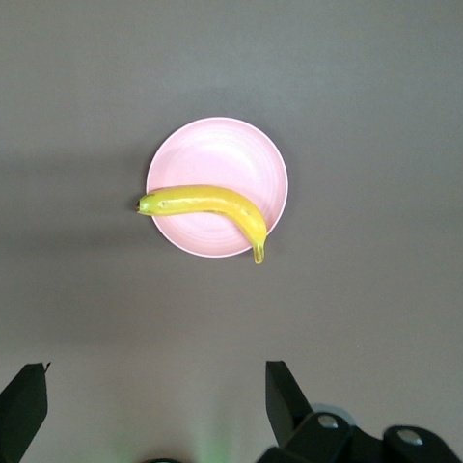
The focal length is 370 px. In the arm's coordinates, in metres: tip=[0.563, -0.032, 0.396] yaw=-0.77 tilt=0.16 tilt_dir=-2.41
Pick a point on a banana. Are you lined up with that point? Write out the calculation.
Banana: pixel (190, 198)
Going straight down, the gripper lands at: (172, 204)
Error right in the image ≈ 0.024 m
Error up in the image ≈ 0.008 m
Image right, in the arm's axes = (cos(yaw), sin(yaw)) = (cos(-0.77), sin(-0.77)) = (0.718, -0.696)
Image up, in the arm's axes = (-sin(yaw), cos(yaw)) = (0.696, 0.718)
Move = error right · image right + error up · image up = 0.024 · (0.718, -0.696) + 0.008 · (0.696, 0.718) = (0.023, -0.011) m
Target = tip + move = (0.563, -0.032) + (0.023, -0.011) = (0.586, -0.043) m
Distance to move = √(0.023² + (-0.011)²) = 0.025 m
Lined up (within 0.02 m)? 0.025 ≥ 0.02, so no
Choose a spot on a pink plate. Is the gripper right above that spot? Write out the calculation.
Pink plate: pixel (222, 151)
Going straight down, the gripper lands at: (172, 204)
Error right in the image ≈ 0.071 m
Error up in the image ≈ 0.066 m
Image right, in the arm's axes = (cos(yaw), sin(yaw)) = (cos(-0.77), sin(-0.77)) = (0.718, -0.696)
Image up, in the arm's axes = (-sin(yaw), cos(yaw)) = (0.696, 0.718)
Move = error right · image right + error up · image up = 0.071 · (0.718, -0.696) + 0.066 · (0.696, 0.718) = (0.097, -0.002) m
Target = tip + move = (0.563, -0.032) + (0.097, -0.002) = (0.660, -0.034) m
Distance to move = √(0.097² + (-0.002)²) = 0.097 m
Lined up (within 0.02 m)? 0.097 ≥ 0.02, so no
